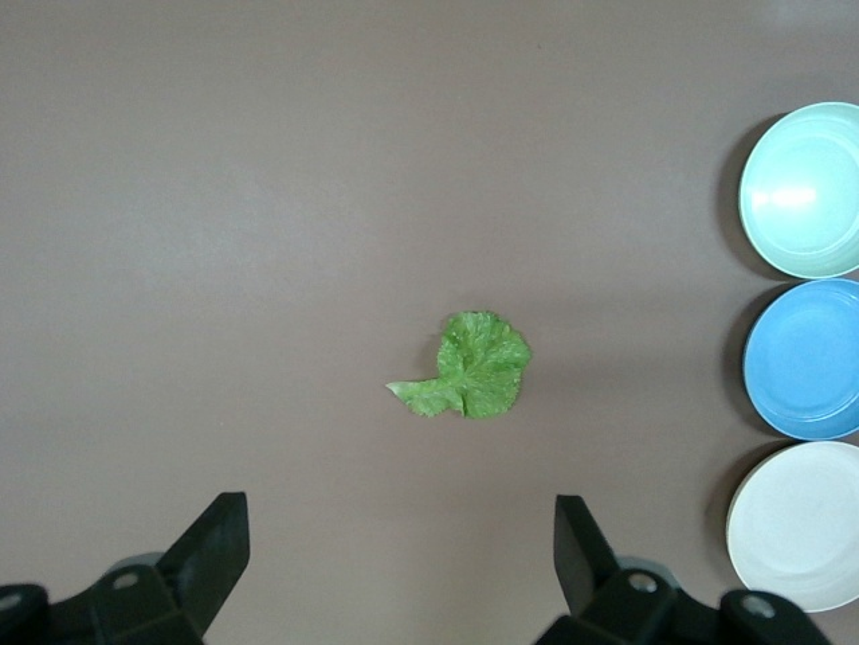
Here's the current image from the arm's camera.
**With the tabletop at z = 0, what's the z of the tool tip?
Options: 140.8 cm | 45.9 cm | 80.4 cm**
45.9 cm

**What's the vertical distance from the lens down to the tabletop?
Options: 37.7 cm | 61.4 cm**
61.4 cm

